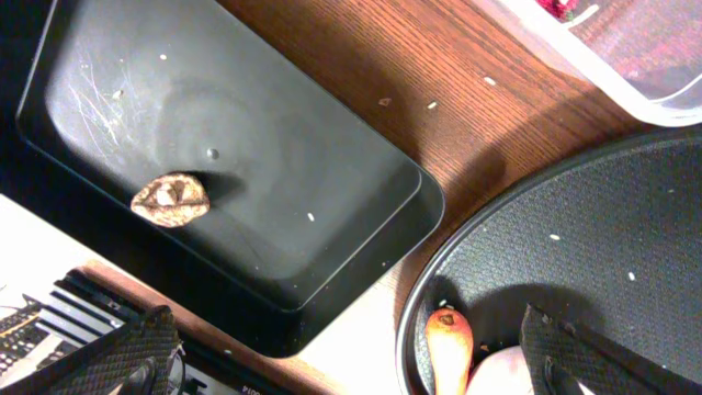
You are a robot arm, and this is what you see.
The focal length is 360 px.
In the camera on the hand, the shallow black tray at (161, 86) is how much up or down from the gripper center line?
up 37 millimetres
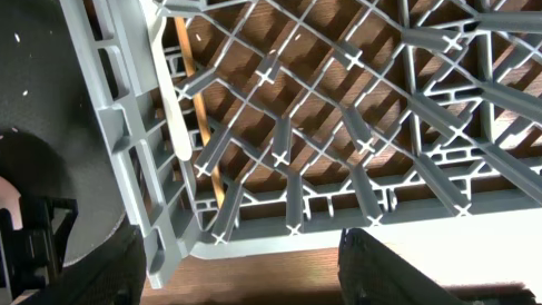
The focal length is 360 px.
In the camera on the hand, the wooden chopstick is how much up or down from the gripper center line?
up 8 millimetres
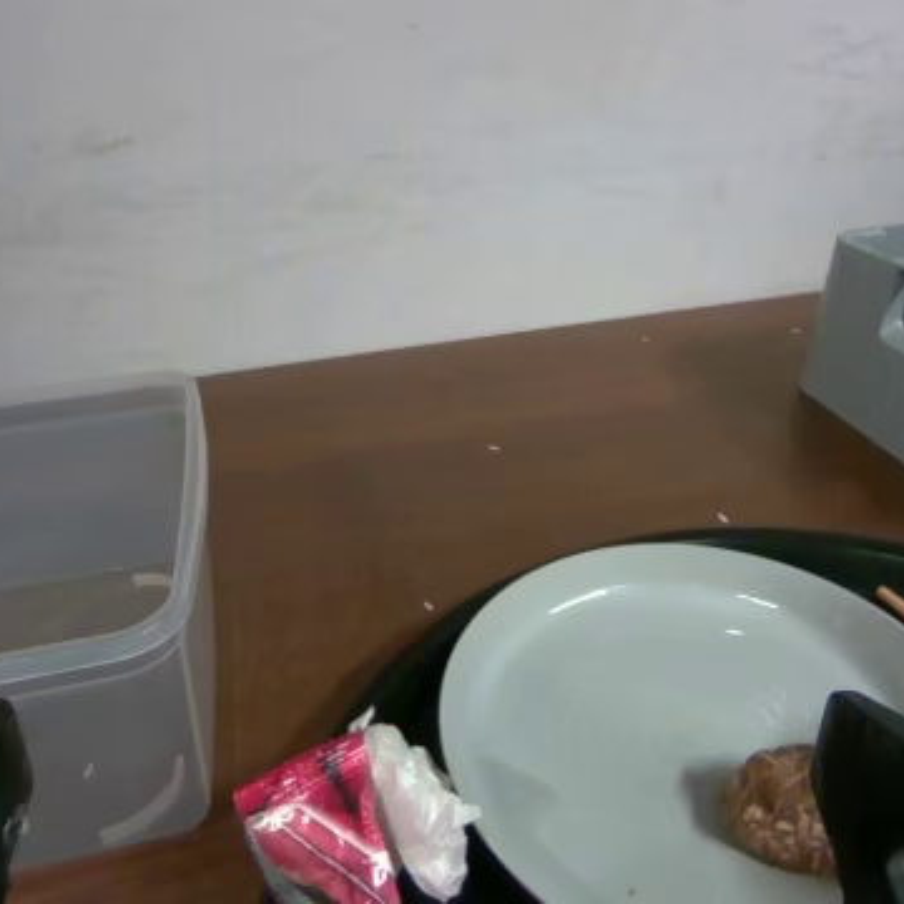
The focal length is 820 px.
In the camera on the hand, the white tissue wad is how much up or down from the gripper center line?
down 126 millimetres
